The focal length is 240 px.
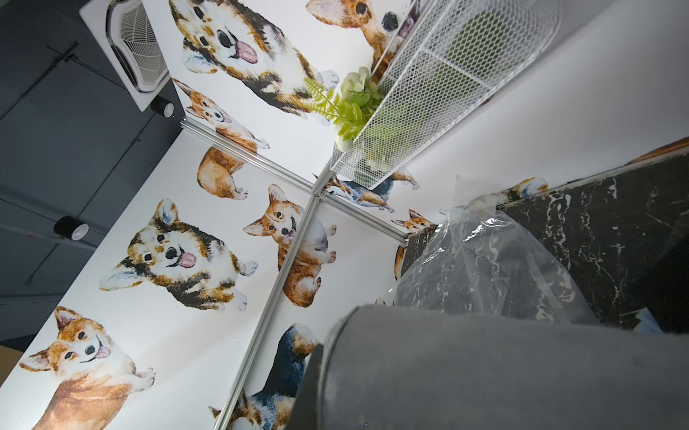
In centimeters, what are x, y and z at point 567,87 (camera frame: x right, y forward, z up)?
(35.9, 36.9, 18.8)

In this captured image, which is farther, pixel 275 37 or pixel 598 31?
pixel 275 37

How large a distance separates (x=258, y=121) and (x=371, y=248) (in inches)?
24.19

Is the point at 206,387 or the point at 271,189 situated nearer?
the point at 206,387

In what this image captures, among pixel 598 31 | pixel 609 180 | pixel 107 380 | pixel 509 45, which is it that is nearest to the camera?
pixel 509 45

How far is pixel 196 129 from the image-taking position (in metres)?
0.866

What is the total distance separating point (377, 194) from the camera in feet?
2.795

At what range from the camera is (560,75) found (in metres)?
0.360

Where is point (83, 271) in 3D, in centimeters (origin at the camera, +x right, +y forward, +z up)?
(-72.2, 69.2, -14.2)

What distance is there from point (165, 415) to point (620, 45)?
1177 mm

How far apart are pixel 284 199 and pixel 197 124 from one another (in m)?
0.392

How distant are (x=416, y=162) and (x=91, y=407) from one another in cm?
105.6

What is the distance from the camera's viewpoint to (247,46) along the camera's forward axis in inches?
20.43

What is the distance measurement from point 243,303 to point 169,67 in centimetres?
68.7

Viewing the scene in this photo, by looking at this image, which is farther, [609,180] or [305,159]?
[305,159]

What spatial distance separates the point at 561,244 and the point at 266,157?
86.4 centimetres

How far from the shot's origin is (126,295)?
711 millimetres

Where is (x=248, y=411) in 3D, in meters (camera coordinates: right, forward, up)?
(-0.265, 0.746, -0.560)

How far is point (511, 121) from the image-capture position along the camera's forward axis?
0.448m

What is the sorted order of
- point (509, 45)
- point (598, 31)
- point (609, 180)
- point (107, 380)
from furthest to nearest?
point (107, 380) → point (609, 180) → point (598, 31) → point (509, 45)

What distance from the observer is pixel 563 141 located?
0.444 meters

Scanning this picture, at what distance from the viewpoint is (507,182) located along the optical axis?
22.83 inches

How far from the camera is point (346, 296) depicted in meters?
0.924
